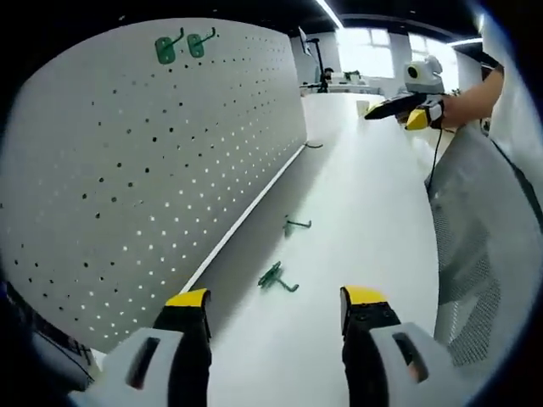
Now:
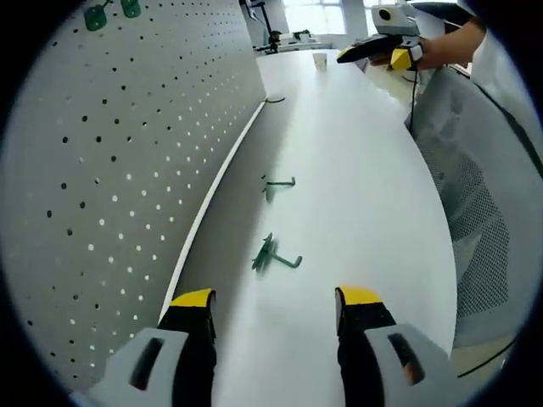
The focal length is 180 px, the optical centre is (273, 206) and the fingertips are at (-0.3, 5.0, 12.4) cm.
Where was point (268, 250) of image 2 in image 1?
[274, 274]
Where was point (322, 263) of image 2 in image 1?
[316, 293]
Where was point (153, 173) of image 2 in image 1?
[186, 204]
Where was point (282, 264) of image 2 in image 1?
[282, 288]
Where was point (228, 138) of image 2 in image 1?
[263, 178]
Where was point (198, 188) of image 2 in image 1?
[223, 223]
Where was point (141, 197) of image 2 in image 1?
[173, 221]
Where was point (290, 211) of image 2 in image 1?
[301, 248]
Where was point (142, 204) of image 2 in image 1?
[173, 227]
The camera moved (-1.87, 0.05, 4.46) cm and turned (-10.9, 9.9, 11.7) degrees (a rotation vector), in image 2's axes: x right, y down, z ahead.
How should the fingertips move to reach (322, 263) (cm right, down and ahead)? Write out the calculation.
Same point in image 1: (316, 293)
Lens distortion: too large to triangulate
Estimated depth ≈ 17.7 cm
Right of the camera ≈ 5.1 cm
Down from the camera ≈ 5.9 cm
From the fingertips = (right, down, depth) - fingertips = (5.1, 5.9, 17.7) - (-0.3, 5.0, 12.4) = (5.4, 0.9, 5.3) cm
Between the fingers? no
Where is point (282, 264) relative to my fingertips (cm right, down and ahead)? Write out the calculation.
Same point in image 1: (282, 288)
Lens distortion: too large to triangulate
Estimated depth ≈ 18.6 cm
Right of the camera ≈ 0.9 cm
Down from the camera ≈ 6.3 cm
From the fingertips = (right, down, depth) - fingertips = (0.9, 6.3, 18.6) - (-0.3, 5.0, 12.4) = (1.2, 1.3, 6.2) cm
Between the fingers? no
